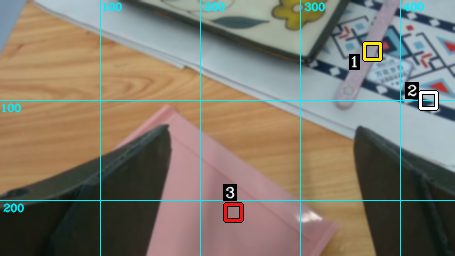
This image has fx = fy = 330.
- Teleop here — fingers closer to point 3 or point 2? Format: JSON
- {"estimate": "point 3"}
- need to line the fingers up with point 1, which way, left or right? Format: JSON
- {"estimate": "right"}
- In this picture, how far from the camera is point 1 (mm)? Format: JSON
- {"estimate_mm": 243}
